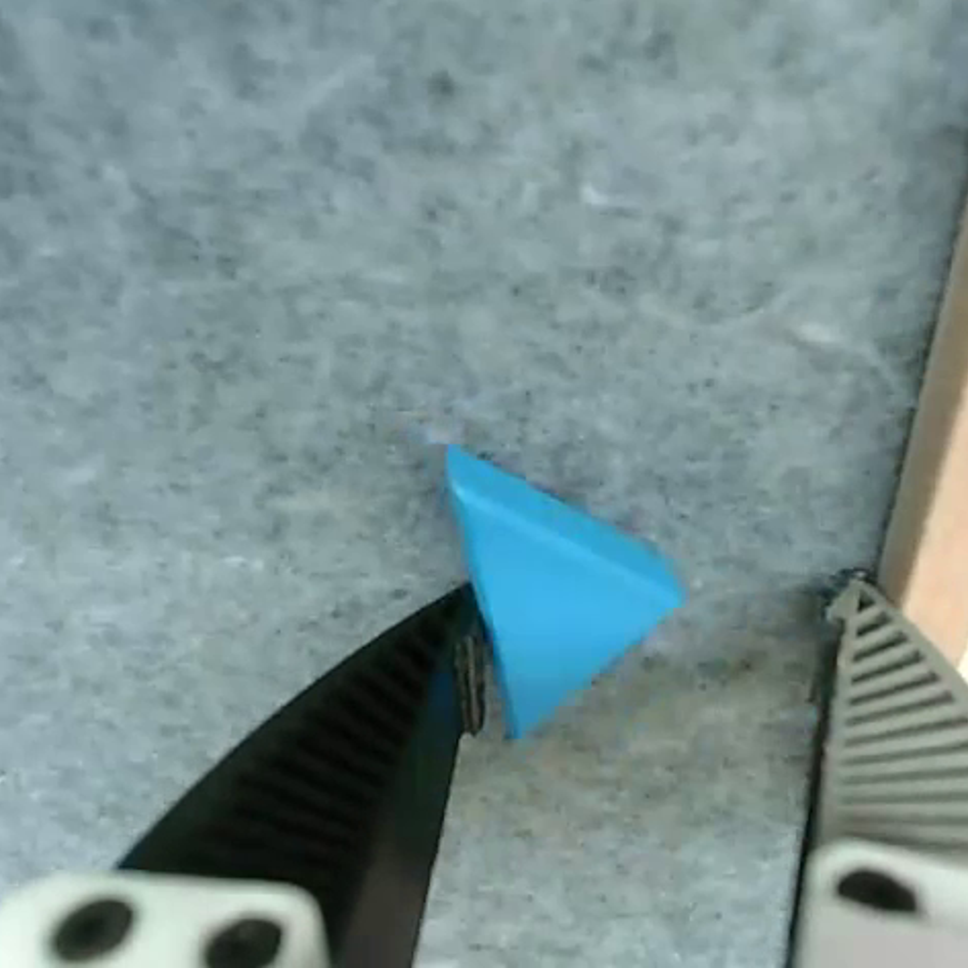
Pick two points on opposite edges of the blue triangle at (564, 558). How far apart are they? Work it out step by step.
Actual size ≈ 2.1 cm
Edges: (471, 584), (637, 538)
Size in the image = √((637 − 471)² + (584 − 538)²) = 172 px
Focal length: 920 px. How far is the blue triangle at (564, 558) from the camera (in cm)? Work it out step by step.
Depth = focal length × actual size / size in the image = 920 × 2.1 / 172 = 11.2 cm
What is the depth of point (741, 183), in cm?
9.0
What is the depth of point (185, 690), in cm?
13.4
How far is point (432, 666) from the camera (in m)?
0.11
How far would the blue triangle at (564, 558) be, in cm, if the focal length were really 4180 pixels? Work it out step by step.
Depth = focal length × actual size / size in the image = 4180 × 2.1 / 172 = 51.0 cm
